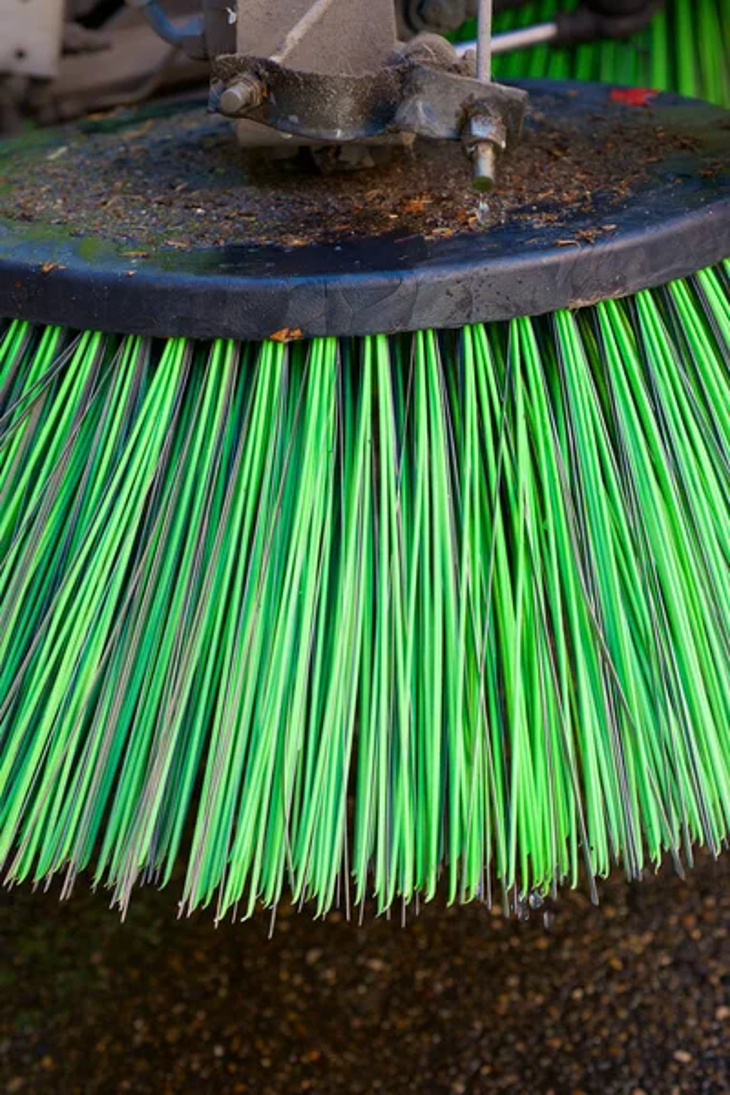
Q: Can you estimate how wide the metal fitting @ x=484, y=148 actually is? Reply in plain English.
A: About 0.022 m, judging by the image.
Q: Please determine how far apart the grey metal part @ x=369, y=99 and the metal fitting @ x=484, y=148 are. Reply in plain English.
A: Roughly 0.088 m in a straight line.
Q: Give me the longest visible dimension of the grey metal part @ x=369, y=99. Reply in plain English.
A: Somewhere around 0.177 m.
